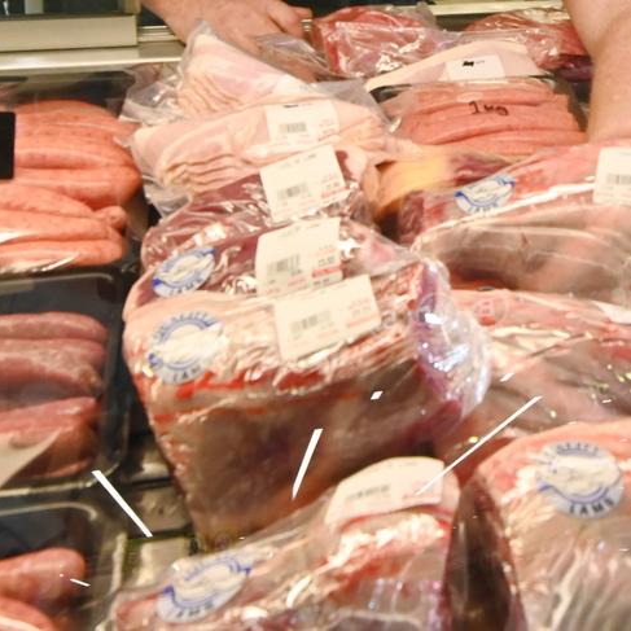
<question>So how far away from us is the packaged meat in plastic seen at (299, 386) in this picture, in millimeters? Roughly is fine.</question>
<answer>773</answer>
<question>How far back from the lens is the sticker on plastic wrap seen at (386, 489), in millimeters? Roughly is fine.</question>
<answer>731</answer>
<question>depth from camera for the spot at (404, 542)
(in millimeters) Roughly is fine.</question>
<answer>703</answer>
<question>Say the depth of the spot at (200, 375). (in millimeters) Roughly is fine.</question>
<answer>773</answer>
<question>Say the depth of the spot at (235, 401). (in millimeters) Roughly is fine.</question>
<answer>771</answer>
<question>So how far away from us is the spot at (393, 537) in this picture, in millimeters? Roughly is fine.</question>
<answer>705</answer>
